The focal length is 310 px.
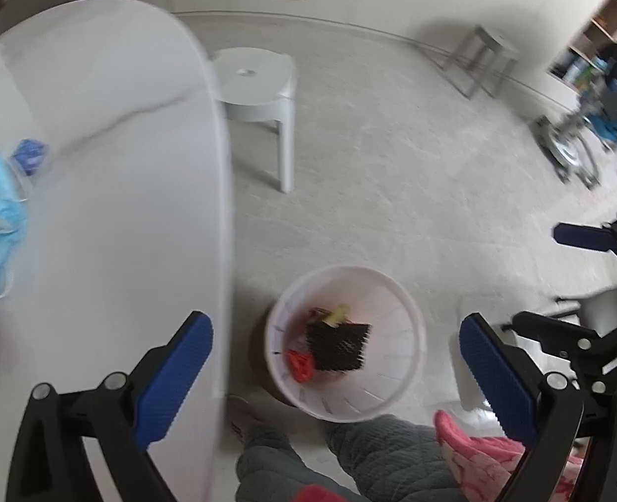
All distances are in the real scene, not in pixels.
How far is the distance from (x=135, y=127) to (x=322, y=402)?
487 millimetres

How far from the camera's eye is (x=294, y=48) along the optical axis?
143.1 centimetres

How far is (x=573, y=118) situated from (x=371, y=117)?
4.577 feet

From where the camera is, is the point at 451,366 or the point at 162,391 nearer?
the point at 162,391

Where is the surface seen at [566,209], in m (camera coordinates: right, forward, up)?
(1.554, 1.359, 0.237)

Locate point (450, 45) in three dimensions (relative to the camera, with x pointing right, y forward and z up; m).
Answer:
(0.941, 1.574, 1.402)

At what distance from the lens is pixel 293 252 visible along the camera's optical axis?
1.039 metres

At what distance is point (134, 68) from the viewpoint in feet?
0.981

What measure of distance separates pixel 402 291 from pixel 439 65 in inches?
71.95

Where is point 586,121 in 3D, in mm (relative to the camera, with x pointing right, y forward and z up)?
(1753, 1205, 811)

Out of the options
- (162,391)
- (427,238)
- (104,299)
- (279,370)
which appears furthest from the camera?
(427,238)

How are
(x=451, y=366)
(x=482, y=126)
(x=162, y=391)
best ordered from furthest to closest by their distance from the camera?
(x=482, y=126)
(x=451, y=366)
(x=162, y=391)

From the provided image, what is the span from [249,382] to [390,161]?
1.012 m

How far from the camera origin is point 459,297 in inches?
41.82

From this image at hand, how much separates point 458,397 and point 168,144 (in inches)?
45.21

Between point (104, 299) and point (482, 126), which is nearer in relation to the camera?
point (104, 299)

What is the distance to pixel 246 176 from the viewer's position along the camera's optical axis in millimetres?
1113

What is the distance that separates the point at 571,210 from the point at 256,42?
2.137m

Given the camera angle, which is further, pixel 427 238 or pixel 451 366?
pixel 427 238

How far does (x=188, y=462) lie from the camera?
7.14 inches

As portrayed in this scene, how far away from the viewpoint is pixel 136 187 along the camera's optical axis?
0.249 meters

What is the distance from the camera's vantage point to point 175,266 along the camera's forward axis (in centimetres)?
23.2

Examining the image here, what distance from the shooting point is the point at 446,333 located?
3.305 ft
